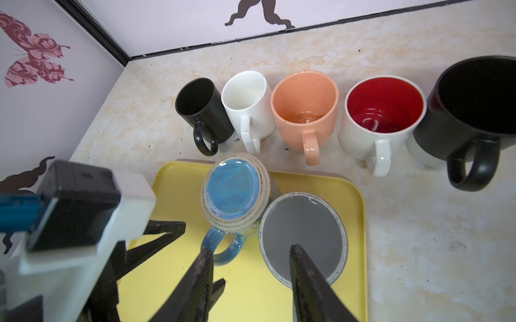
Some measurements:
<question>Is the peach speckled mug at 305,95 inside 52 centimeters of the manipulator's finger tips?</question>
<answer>Yes.</answer>
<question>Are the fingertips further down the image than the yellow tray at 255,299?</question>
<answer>No.</answer>
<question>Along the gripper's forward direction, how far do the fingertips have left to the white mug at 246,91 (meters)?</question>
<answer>Roughly 0.288 meters.</answer>
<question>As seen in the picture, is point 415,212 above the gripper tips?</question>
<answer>Yes.</answer>
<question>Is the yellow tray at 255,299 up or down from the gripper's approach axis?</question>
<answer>Down.</answer>
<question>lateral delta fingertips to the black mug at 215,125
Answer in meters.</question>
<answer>0.060 meters to the left.</answer>
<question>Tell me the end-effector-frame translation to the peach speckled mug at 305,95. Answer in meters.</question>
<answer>0.094 meters to the right, 0.033 meters up, 0.242 meters forward.</answer>
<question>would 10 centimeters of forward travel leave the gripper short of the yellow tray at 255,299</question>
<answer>No.</answer>
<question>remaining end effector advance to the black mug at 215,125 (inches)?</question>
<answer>Roughly 10.3 inches.</answer>
